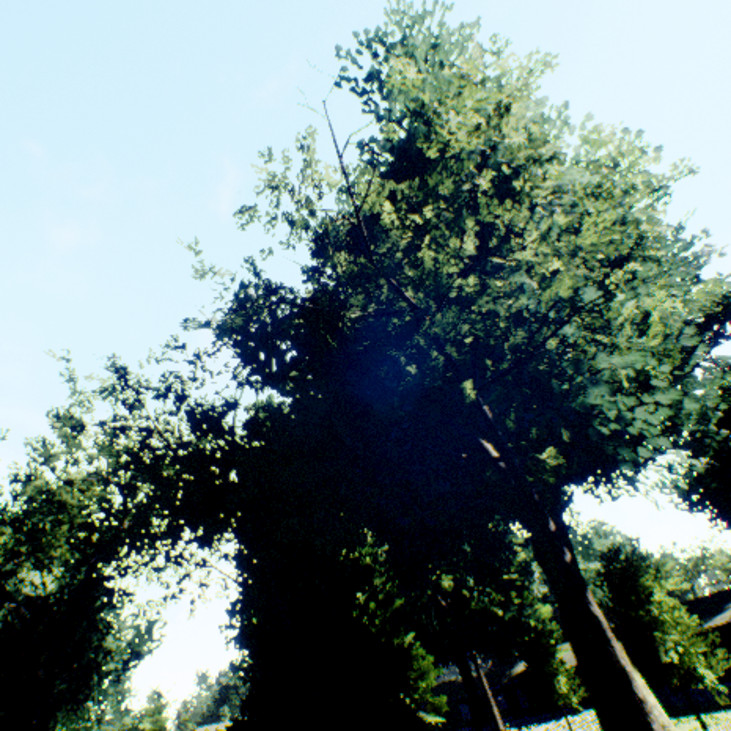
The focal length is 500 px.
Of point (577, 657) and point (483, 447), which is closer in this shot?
point (483, 447)

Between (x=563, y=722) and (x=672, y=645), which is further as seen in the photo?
(x=563, y=722)

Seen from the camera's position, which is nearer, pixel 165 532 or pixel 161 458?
pixel 161 458

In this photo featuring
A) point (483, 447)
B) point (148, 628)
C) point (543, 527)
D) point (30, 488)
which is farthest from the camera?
point (148, 628)

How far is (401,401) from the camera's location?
67.1ft

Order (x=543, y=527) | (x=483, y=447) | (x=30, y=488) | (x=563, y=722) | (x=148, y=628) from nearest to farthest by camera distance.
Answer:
(x=543, y=527) < (x=483, y=447) < (x=30, y=488) < (x=563, y=722) < (x=148, y=628)

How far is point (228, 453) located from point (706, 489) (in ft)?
163

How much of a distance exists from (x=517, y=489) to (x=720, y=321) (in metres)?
31.9

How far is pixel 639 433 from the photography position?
2485 cm

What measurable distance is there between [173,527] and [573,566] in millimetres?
16024

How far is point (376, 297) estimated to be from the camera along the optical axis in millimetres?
14974

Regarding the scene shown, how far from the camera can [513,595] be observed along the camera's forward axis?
182 ft

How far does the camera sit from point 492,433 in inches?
613

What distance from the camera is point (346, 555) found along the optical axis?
33.8 m

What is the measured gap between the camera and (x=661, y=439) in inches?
767

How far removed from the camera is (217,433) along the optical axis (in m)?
19.2

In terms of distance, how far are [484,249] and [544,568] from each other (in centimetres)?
1816

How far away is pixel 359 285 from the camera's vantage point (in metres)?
15.7

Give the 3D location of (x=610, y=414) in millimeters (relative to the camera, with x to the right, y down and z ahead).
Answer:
(9322, 1845, 20375)

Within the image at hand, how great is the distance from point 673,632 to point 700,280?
77.6 feet

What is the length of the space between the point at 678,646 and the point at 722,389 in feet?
78.2

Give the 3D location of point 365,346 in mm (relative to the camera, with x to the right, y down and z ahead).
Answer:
(-72, -658, 17254)

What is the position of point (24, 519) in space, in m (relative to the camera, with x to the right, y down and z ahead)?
(-21.21, 9.56, 29.77)
